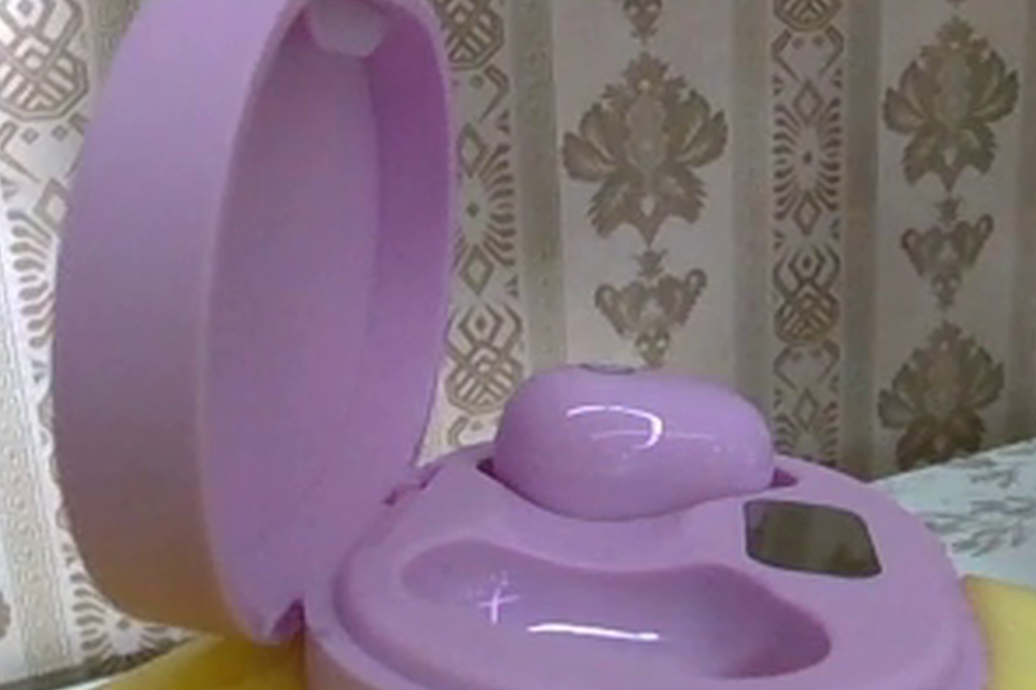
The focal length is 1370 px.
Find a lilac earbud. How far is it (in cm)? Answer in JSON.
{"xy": [603, 443], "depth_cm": 9.2}
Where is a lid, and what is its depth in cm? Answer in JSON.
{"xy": [253, 257], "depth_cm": 8.6}
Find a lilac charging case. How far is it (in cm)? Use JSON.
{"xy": [642, 670], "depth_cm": 6.6}
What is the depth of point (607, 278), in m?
0.538
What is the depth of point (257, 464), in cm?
8.2
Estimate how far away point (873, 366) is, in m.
0.601
